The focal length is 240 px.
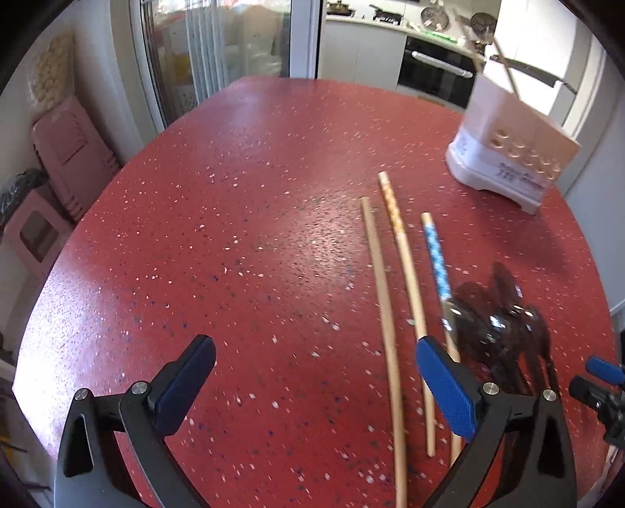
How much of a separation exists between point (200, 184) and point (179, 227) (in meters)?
0.05

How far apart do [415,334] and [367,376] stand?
3.7 cm

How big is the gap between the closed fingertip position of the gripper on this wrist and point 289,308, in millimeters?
19

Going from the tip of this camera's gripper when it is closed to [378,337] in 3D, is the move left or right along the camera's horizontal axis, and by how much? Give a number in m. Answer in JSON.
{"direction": "right", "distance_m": 0.035}

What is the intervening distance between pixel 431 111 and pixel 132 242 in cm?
48.9

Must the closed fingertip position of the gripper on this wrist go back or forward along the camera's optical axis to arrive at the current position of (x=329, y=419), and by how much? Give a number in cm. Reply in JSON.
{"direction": "back", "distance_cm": 2.9}

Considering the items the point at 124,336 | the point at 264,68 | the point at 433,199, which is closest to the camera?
the point at 124,336

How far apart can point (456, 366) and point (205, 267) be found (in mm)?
149

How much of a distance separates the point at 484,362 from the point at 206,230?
0.675 ft

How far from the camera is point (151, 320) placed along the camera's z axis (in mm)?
123

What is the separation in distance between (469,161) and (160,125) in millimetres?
1065

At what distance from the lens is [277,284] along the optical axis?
14.1 cm

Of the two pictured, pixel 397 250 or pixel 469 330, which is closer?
pixel 469 330

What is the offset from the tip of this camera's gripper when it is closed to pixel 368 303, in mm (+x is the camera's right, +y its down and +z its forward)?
(31, -14, 7)

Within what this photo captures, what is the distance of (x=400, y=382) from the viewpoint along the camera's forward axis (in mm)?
112

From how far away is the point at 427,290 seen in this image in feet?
0.47

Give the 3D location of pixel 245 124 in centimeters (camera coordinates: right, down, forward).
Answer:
(-8.7, -17.9, 25.7)

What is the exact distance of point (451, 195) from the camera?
0.20 metres

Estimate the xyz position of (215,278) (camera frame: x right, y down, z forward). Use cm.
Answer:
(-6.2, 0.7, 14.1)

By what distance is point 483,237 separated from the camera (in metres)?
0.17

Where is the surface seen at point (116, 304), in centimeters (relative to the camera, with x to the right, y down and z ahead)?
(-14.0, 2.6, 12.5)

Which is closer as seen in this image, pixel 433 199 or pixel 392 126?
pixel 433 199

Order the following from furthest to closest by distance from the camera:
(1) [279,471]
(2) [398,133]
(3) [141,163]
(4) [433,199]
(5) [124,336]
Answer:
(2) [398,133], (3) [141,163], (4) [433,199], (5) [124,336], (1) [279,471]

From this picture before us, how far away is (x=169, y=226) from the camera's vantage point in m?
0.16

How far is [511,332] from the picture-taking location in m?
0.11

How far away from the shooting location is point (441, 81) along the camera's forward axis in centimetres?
119.3

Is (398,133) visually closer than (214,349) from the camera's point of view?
No
